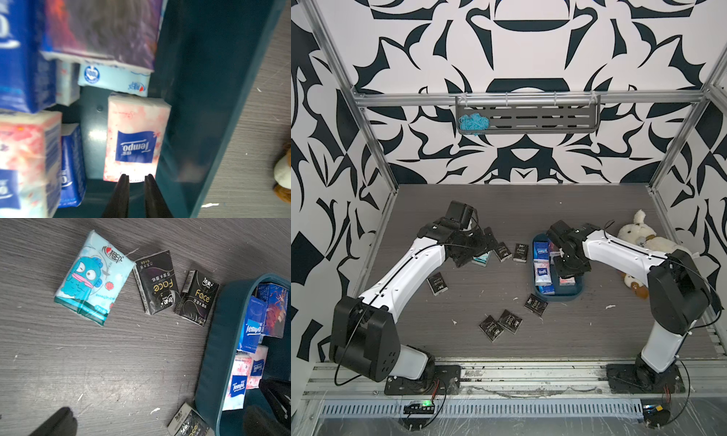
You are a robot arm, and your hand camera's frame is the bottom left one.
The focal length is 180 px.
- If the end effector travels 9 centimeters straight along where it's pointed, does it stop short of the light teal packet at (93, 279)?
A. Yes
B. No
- A.
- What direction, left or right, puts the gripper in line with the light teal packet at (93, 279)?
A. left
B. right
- A.
